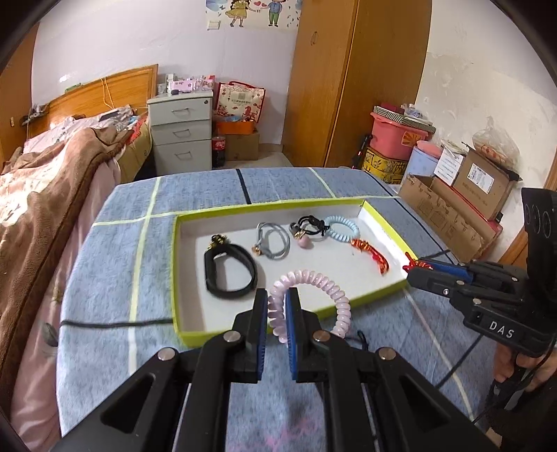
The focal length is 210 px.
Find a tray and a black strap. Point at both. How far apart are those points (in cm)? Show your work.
Tray: pixel (202, 316), depth ≈ 18.4 cm
Black strap: pixel (233, 250), depth ≈ 23.1 cm
Difference across the image ≈ 6.4 cm
Depth difference = 23.1 - 18.4 = 4.7 cm
Straight-line distance = sqrt(difference across the image^2 + depth difference^2) = sqrt(6.4^2 + 4.7^2) = 7.9 cm
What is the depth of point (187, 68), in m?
1.121
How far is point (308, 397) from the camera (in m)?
0.141
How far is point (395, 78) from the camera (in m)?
0.797
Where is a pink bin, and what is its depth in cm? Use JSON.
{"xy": [395, 140], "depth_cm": 87.8}
